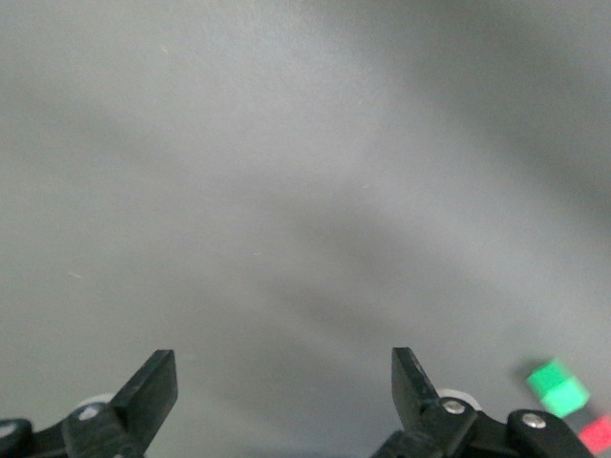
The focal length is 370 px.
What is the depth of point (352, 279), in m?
0.402
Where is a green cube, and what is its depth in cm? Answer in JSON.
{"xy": [559, 389], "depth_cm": 42.7}
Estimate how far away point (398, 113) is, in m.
0.349
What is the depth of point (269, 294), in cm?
40.9
